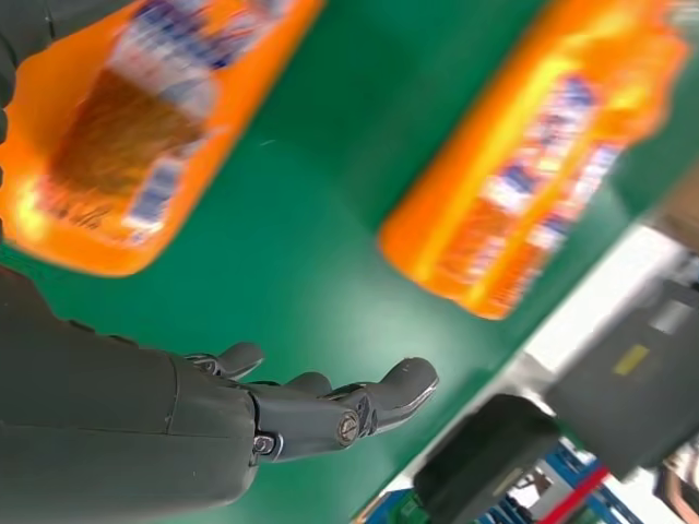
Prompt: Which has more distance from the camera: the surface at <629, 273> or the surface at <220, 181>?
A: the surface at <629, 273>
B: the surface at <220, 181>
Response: A

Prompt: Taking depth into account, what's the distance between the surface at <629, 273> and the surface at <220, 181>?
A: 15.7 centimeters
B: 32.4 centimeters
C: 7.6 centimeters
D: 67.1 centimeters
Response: D

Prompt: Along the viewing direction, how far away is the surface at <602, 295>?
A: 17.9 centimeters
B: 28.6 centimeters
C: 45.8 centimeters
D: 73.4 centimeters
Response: D

